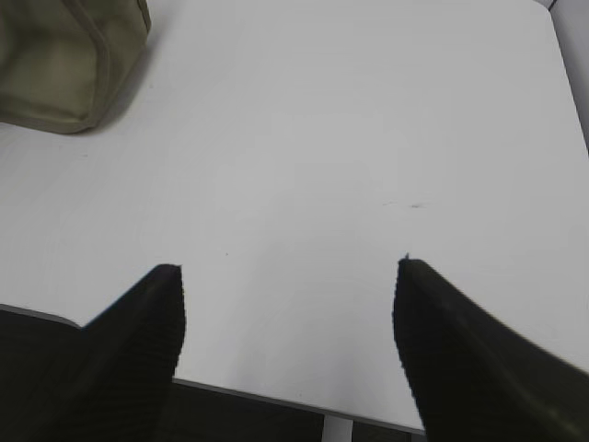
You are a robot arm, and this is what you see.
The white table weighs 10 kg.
(1) Does the bag at x=64, y=64 fall at a range of less than 24cm from the camera?
Solution: Nope.
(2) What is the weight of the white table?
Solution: 10 kg
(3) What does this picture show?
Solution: A mostly bare white table seen from above, with part of an olive-coloured object in the top left corner and two dark gripper fingers at the bottom.
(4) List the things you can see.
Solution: White tabletop, olive-coloured object, two dark gripper fingers
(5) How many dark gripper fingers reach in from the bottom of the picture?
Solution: There are two dark gripper fingers.
